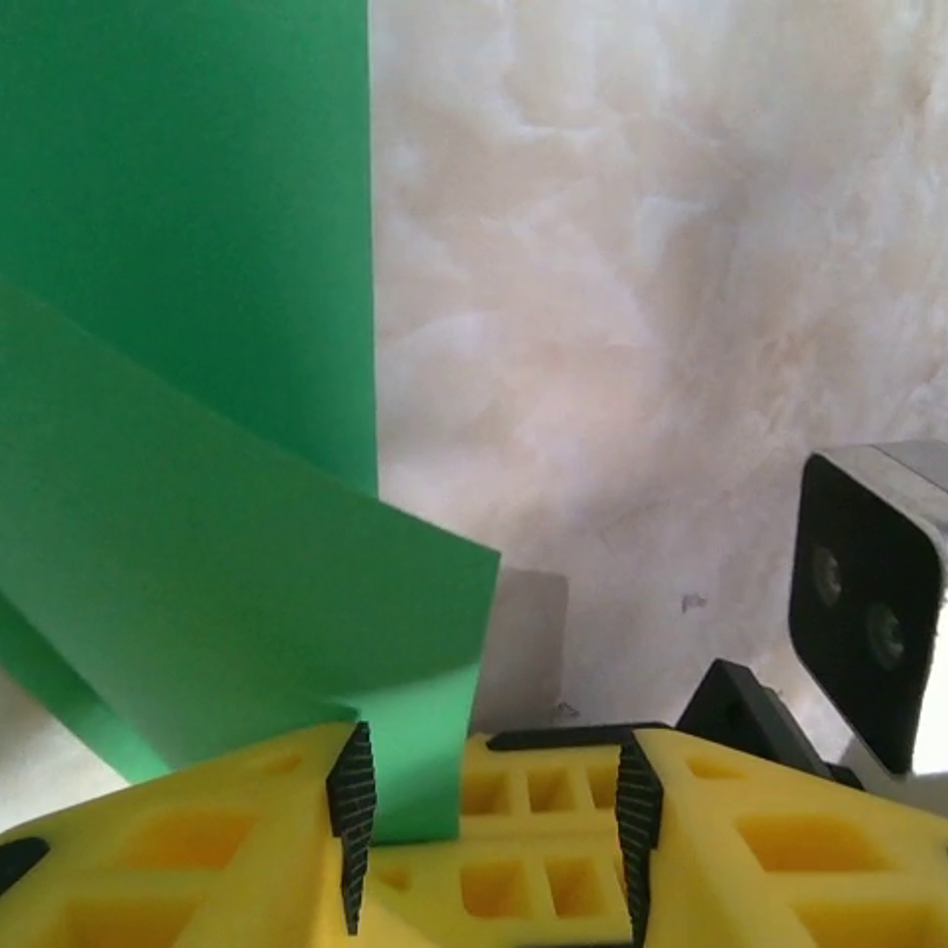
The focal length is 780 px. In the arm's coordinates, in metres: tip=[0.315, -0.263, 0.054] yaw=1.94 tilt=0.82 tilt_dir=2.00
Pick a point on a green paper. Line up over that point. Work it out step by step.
Green paper: at (10, 395)
Spot straight below the gripper: (430, 717)
Offset right in the image ≈ -0.038 m
Offset up in the image ≈ 0.052 m
Image right, in the arm's axes = (cos(yaw), sin(yaw)) = (cos(1.94), sin(1.94)) = (-0.361, 0.933)
Image up, in the arm's axes = (-sin(yaw), cos(yaw)) = (-0.933, -0.361)
Move = offset right × image right + offset up × image up = -0.038 × (-0.361, 0.933) + 0.052 × (-0.933, -0.361) = (-0.035, -0.054) m
New position = tip + move = (0.315, -0.263) + (-0.035, -0.054) = (0.280, -0.317) m
Length of the move = √((-0.035)² + (-0.054)²) = 0.064 m
Lined up before the move (within 0.02 m)? 0.064 ≥ 0.02, so no
